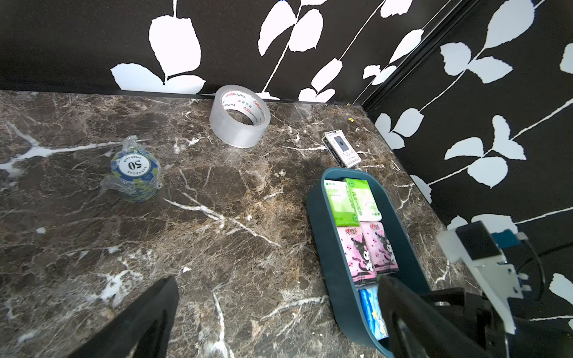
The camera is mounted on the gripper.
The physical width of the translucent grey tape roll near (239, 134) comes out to 9.0cm.
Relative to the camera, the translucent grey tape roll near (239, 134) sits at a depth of 33.1cm.
